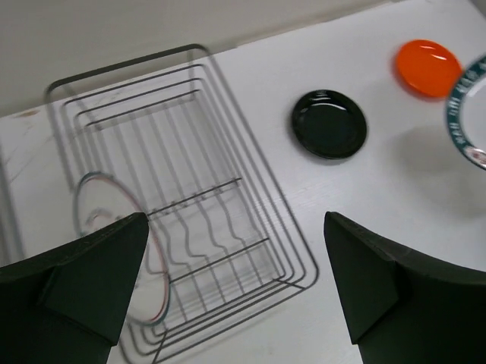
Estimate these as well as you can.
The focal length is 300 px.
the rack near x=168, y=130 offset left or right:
Left 13.2 centimeters.
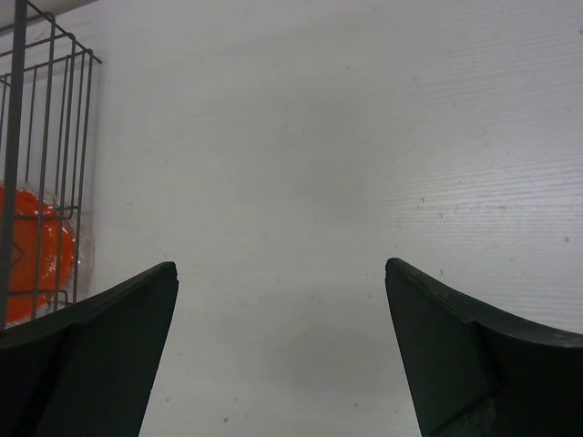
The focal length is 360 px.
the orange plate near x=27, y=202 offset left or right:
Left 29.0 centimeters.
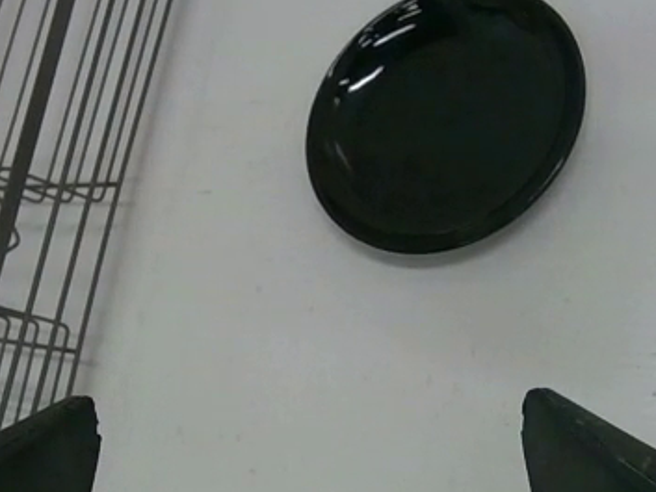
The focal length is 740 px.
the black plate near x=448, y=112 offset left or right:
Right 6.6 centimeters.
